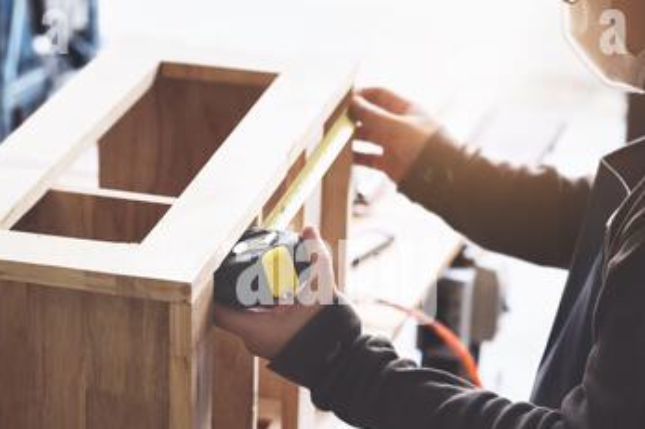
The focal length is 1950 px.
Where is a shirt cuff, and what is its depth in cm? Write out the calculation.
Location: (318, 346)
Edge pixels: (285, 377), (354, 312)
Apparent size = sqrt((354 - 285)^2 + (377 - 312)^2) = 95 px
Physical size: about 9.2 cm
Depth = focal length * physical size / apparent size = 1950 * 9.2 / 95 = 188.8 cm
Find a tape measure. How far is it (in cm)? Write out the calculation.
Location: (274, 240)
Edge pixels: (238, 307), (348, 117)
Apparent size = sqrt((348 - 238)^2 + (307 - 117)^2) = 220 px
Physical size: about 20.3 cm
Depth = focal length * physical size / apparent size = 1950 * 20.3 / 220 = 179.9 cm
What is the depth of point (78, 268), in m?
1.710
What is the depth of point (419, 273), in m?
2.562
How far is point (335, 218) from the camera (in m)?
2.317
